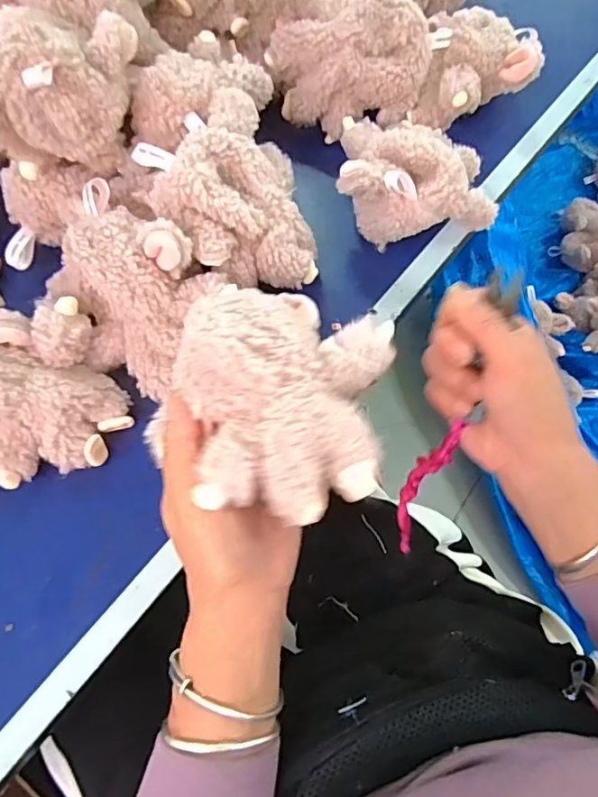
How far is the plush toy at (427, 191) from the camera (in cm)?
42.5
